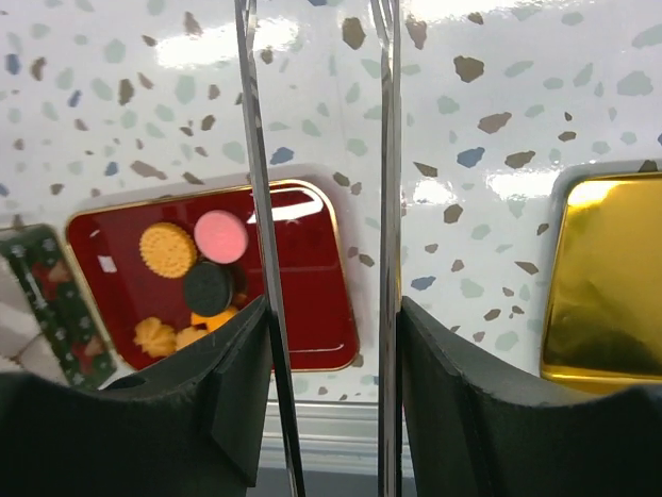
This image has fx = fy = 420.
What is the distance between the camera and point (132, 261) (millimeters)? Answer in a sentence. From where the picture was taken, point (132, 261) is about 375mm away.
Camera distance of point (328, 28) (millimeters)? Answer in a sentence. Relative to the camera, point (328, 28) sits at a depth of 274mm.
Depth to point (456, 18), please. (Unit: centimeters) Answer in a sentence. Point (456, 18) lies at roughly 25.7cm from the camera.
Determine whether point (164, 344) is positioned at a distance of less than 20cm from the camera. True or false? false
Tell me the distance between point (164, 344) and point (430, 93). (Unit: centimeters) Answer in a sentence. The estimated distance from point (430, 93) to point (164, 344) is 31.9cm.
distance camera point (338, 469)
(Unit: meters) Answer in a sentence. Relative to the camera, point (338, 469) sits at a depth of 0.424m.
